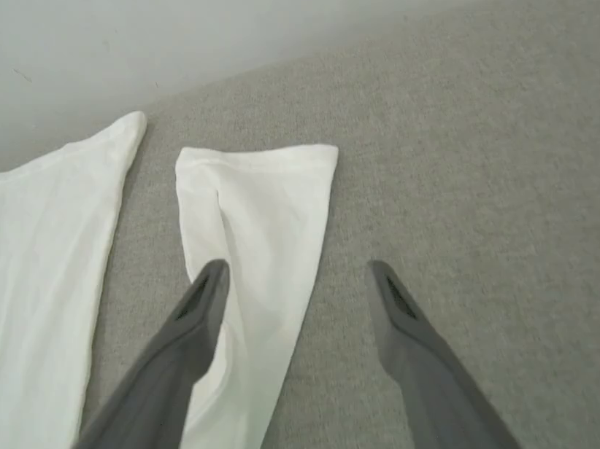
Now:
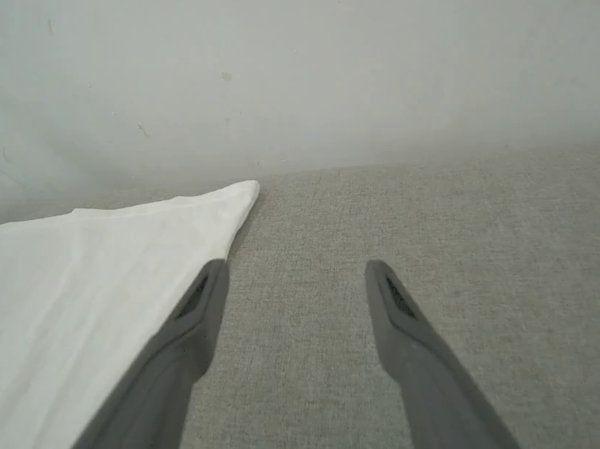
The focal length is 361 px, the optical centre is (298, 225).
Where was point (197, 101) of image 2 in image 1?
[64, 29]
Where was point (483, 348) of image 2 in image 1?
[349, 239]
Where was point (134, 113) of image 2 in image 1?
[3, 56]
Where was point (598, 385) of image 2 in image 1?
[443, 252]
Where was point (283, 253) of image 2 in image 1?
[174, 184]
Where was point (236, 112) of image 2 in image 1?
[111, 33]
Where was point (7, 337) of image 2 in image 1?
out of view
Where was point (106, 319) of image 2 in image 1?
[22, 283]
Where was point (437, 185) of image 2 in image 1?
[317, 82]
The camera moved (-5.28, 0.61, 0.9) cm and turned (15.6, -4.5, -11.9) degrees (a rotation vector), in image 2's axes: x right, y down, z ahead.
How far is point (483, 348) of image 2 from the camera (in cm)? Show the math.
In image 1: (349, 239)
Lens distortion: small
Corrected for the turn = (349, 239) rotated by (-15.6, 4.5, 11.9) degrees = (367, 356)
Disparity in x = 367 - 483 = -116 px
Pixels from centre = 367 - 298 = 69 px
Depth = (focal length × move right - pixels from centre × move ahead) / disparity = (361 × (-5.28) - 69 × 0.9) / (-116) = (-1906.08 - 62.1) / (-116) = -1968.18 / (-116) = 17.0 cm
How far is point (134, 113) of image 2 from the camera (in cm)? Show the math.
In image 1: (3, 56)
Lens distortion: too large to triangulate
Depth ≈ 41.2 cm
